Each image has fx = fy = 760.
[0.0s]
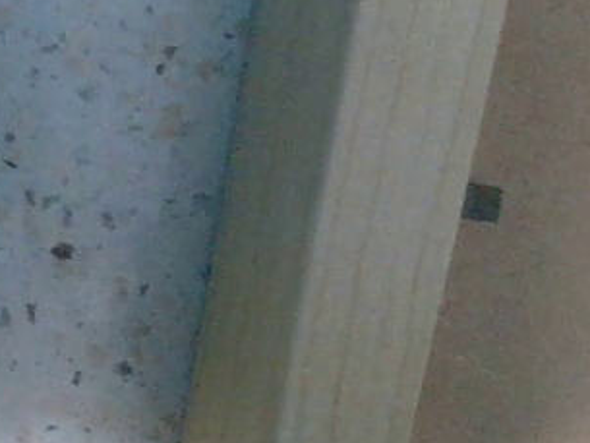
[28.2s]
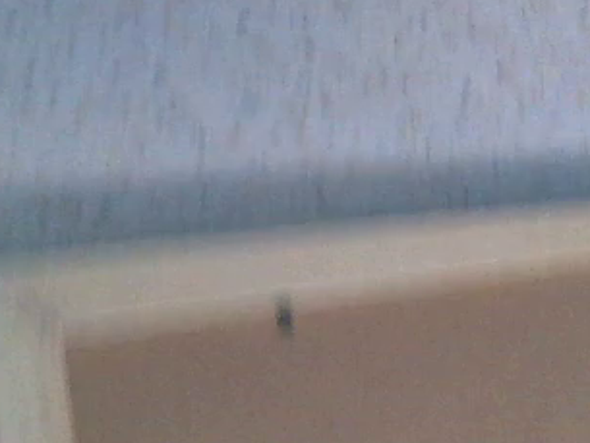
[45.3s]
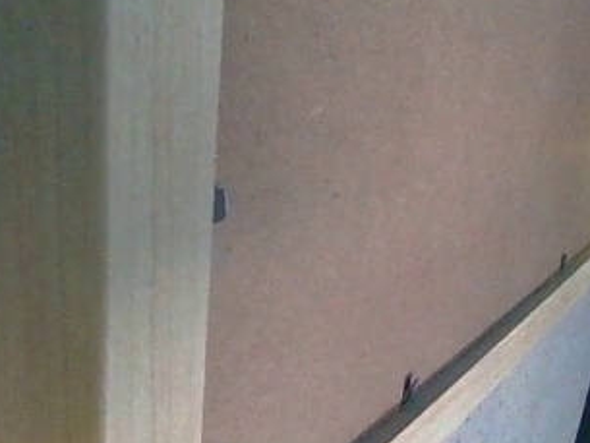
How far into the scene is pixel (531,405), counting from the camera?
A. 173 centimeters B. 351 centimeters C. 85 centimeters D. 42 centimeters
D. 42 centimeters
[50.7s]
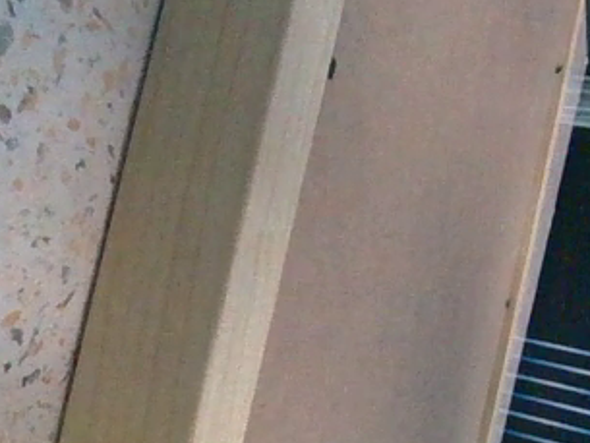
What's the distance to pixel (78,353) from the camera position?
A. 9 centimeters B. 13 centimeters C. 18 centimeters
B. 13 centimeters
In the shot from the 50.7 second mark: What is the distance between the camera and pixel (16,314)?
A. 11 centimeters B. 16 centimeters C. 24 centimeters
A. 11 centimeters
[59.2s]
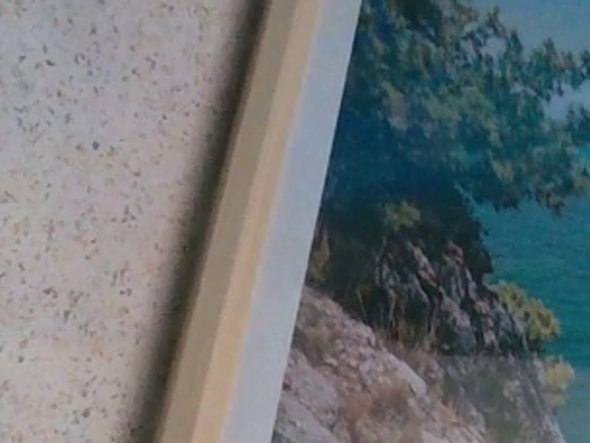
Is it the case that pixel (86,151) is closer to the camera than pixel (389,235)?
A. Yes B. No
A. Yes
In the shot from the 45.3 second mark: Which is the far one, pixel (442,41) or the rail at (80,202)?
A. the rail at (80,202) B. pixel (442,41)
B. pixel (442,41)
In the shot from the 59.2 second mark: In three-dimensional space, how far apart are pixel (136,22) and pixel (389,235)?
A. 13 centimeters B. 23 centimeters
A. 13 centimeters
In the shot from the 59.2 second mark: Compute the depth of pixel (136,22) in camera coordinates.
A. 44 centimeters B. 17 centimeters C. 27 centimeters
C. 27 centimeters
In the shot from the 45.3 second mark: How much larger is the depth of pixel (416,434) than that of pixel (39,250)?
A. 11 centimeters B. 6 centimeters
A. 11 centimeters
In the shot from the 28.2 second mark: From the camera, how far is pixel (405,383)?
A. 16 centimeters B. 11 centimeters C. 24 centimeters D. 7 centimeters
C. 24 centimeters
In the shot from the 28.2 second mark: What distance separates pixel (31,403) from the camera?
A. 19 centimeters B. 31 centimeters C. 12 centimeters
A. 19 centimeters
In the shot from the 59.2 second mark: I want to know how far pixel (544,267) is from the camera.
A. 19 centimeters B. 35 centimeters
B. 35 centimeters
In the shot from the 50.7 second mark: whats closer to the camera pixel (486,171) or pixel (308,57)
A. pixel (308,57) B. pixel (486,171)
A. pixel (308,57)
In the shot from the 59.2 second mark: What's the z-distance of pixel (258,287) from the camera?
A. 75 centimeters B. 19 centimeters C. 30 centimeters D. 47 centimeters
C. 30 centimeters
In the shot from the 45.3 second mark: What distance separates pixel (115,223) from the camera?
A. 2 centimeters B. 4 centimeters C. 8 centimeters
C. 8 centimeters
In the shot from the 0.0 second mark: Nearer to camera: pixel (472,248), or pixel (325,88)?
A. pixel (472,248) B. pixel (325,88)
B. pixel (325,88)
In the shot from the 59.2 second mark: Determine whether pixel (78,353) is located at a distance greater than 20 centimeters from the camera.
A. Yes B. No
A. Yes
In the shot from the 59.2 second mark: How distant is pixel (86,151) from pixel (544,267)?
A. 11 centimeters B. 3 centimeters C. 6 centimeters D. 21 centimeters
D. 21 centimeters
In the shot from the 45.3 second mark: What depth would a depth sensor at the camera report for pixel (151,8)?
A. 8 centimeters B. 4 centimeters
A. 8 centimeters
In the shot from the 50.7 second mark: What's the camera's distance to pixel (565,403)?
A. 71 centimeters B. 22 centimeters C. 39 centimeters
A. 71 centimeters
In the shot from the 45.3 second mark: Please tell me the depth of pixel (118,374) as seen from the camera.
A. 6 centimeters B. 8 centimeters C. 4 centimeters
B. 8 centimeters
